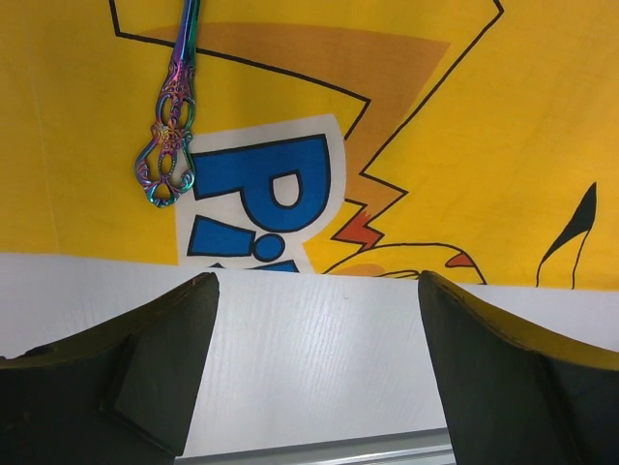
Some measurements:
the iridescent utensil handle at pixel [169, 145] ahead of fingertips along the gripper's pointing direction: 52 mm
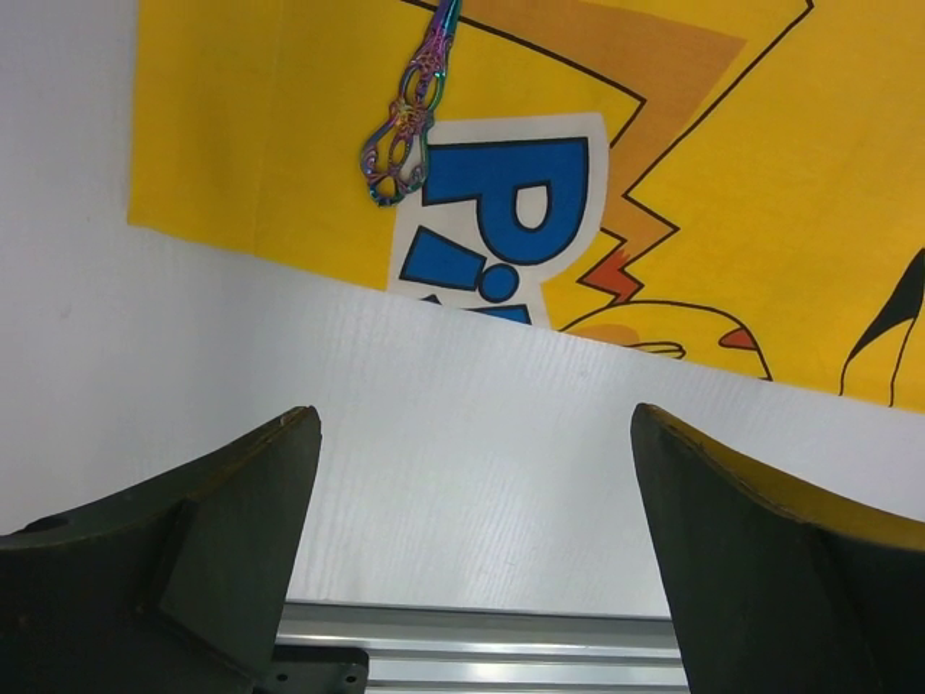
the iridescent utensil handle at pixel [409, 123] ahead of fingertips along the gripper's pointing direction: 114 mm
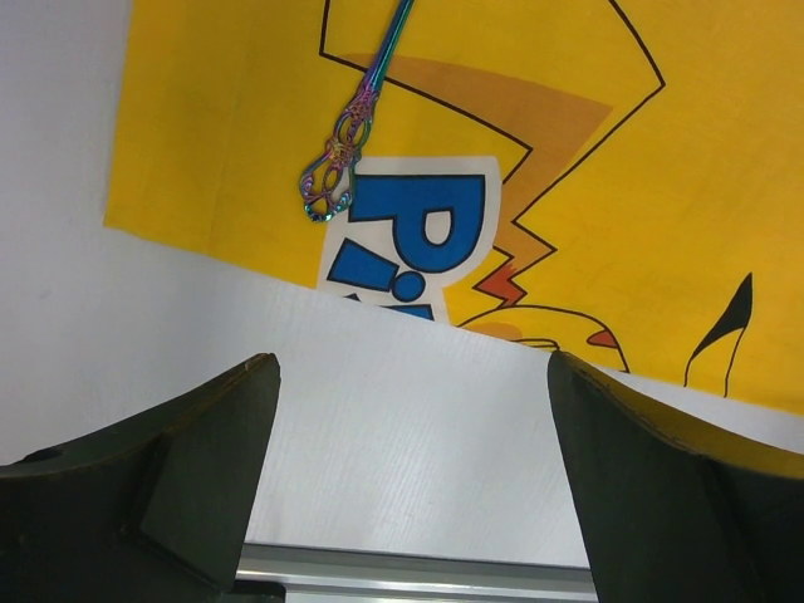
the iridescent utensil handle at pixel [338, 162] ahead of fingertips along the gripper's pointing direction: 110 mm
